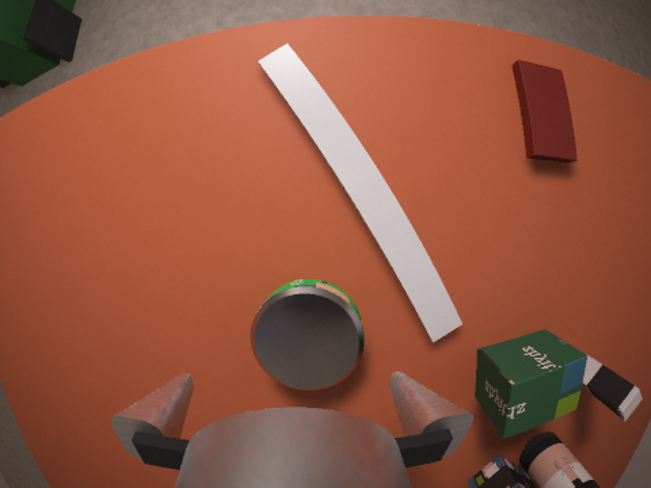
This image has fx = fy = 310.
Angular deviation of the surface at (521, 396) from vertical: 90 degrees
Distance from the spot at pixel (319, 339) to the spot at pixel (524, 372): 16.0 centimeters
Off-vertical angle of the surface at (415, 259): 90 degrees
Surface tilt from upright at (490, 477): 0 degrees
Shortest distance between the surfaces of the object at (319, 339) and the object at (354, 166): 3.9 centimeters
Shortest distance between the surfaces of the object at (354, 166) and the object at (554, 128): 12.8 centimeters
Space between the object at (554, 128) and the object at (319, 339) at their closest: 19.8 centimeters
